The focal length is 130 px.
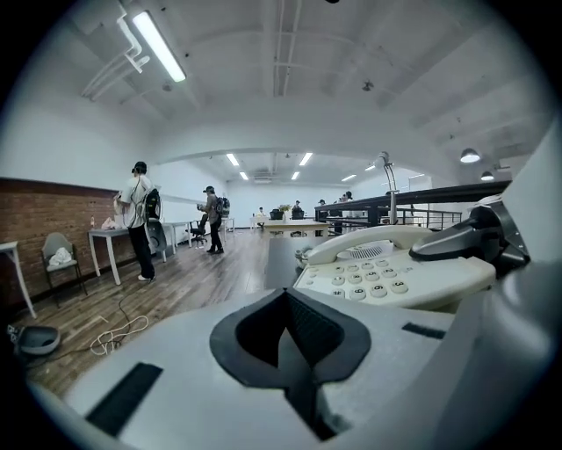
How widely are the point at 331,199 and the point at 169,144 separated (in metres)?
5.685

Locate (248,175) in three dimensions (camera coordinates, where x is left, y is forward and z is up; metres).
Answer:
(1.441, 5.289, 2.039)

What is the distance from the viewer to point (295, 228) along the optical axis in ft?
5.026

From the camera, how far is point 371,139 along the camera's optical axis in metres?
2.492

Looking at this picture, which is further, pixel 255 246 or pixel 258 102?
pixel 255 246

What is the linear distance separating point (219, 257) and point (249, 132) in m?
2.689

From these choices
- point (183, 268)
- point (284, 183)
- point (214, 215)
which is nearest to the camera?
point (183, 268)

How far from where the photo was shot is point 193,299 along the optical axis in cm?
122.5

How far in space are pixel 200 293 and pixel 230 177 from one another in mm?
5158

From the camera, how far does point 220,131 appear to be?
87.95 inches

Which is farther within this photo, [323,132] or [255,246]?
[255,246]

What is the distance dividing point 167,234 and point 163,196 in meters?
1.017

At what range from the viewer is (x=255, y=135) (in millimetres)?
2319

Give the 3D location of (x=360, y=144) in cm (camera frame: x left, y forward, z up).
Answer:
(-179.2, 251.3, 181.9)

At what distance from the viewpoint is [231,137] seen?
7.478ft

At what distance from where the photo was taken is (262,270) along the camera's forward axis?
82.30 inches

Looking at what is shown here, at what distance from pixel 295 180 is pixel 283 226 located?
4389mm

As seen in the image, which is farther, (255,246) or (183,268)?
(255,246)

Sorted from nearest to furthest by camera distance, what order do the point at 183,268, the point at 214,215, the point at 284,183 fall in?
the point at 183,268
the point at 214,215
the point at 284,183

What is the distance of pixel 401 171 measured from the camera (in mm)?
3991

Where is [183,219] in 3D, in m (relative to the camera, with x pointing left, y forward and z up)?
(3.177, 3.704, 0.143)

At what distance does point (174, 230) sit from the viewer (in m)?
3.236

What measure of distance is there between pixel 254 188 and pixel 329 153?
3.755m
